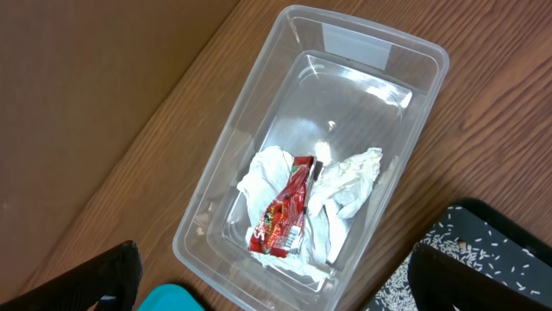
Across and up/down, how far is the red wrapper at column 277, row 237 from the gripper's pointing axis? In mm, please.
right 3 millimetres and down 162 millimetres
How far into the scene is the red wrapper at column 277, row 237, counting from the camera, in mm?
~342 millimetres
